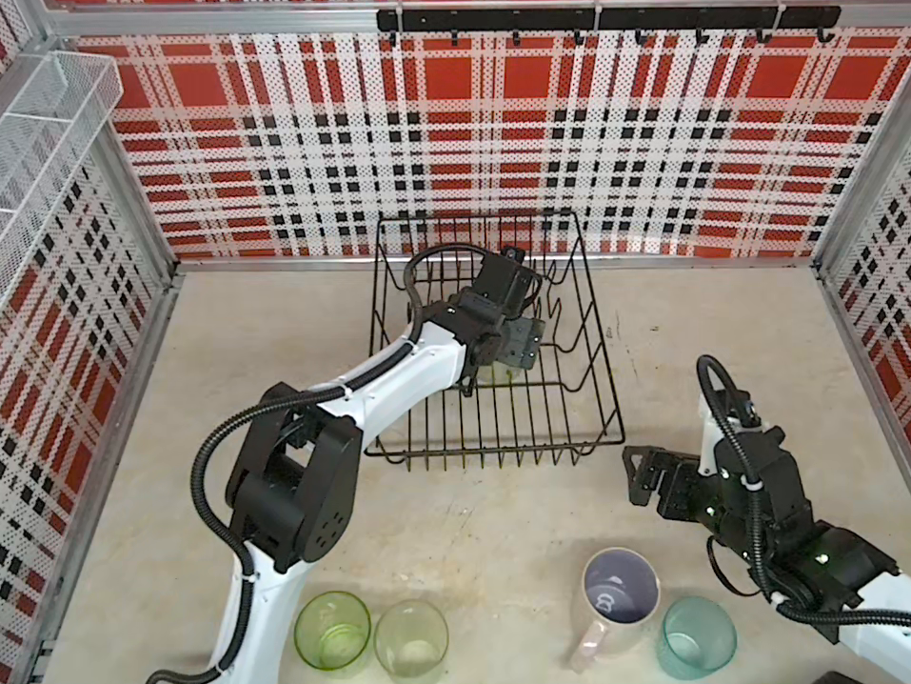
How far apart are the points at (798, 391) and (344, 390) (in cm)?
77.7
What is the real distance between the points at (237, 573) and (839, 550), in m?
0.51
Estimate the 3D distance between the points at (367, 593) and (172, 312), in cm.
59.9
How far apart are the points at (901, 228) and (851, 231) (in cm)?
10.9
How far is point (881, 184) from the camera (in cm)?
109.7
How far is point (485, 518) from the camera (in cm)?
93.6
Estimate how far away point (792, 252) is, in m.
1.26
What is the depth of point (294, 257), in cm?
128.8
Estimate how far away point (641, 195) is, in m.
1.20
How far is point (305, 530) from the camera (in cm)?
55.3
